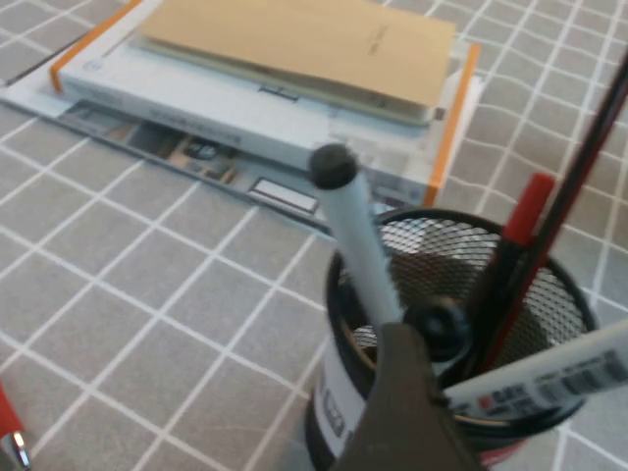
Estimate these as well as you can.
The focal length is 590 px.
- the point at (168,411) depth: 0.260 meters
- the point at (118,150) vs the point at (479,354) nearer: the point at (479,354)
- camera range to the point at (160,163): 0.361 meters
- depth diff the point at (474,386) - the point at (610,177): -0.225 meters
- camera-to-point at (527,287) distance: 0.211 meters
